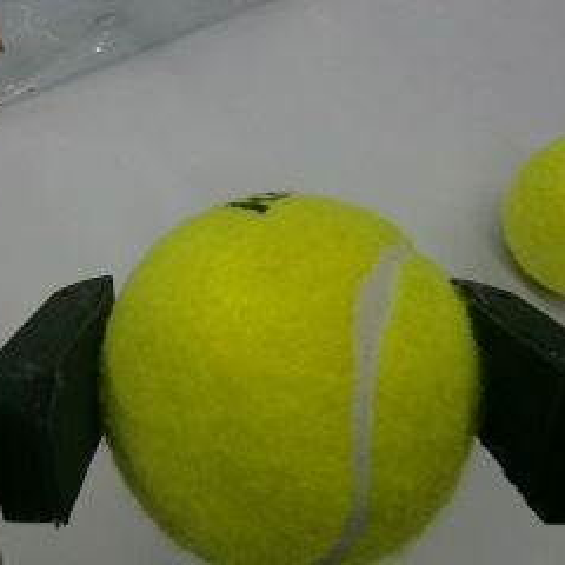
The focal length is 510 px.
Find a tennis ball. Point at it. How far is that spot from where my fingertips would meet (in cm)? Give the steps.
Where the fingertips would meet: at (277, 321), depth ≈ 11.2 cm
Tennis ball: at (290, 354), depth ≈ 6.8 cm
Ahead = object depth − fingertip depth = 6.8 − 11.2 = -4.4 cm
Right of the fingertips ≈ -0.2 cm
Down from the fingertips ≈ 0.1 cm
Straight-line distance = √(ahead² + right² + down²) = √((-4.4)² + (-0.2)² + 0.1²) = 4.4 cm
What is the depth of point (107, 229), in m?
0.223
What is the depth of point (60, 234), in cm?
22.1
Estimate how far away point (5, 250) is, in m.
0.217
